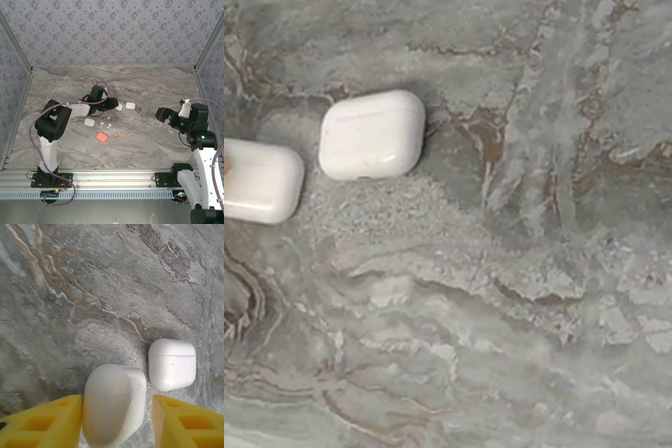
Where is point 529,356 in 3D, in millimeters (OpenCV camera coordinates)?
(33, 55, 314)

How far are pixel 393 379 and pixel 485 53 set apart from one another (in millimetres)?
166

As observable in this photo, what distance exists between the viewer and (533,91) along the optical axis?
349 mm

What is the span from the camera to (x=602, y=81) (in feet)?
1.098

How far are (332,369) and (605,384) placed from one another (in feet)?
0.441

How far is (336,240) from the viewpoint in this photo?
1.253 feet

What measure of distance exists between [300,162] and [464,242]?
11.6 cm

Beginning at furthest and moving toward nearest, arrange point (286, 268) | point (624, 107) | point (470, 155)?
point (286, 268) → point (470, 155) → point (624, 107)

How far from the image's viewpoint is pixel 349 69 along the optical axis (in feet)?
1.355

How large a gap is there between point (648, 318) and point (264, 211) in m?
0.206

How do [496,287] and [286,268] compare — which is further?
[286,268]

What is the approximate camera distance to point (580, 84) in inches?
13.34

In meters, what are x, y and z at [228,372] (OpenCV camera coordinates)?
(-0.122, 0.084, 0.393)

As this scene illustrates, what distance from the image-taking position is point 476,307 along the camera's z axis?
33.2 cm

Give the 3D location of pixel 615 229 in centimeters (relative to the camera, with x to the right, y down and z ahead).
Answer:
(6.6, 0.2, 31.2)

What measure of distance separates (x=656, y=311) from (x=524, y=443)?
74 mm

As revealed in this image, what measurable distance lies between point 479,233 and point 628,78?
0.092 m

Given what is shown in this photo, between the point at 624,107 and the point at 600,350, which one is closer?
the point at 600,350

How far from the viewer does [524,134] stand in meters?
0.346

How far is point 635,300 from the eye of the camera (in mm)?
300

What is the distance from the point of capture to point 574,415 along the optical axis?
29.8cm

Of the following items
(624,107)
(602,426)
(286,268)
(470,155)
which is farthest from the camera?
(286,268)

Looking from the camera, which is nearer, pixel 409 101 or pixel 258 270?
pixel 409 101
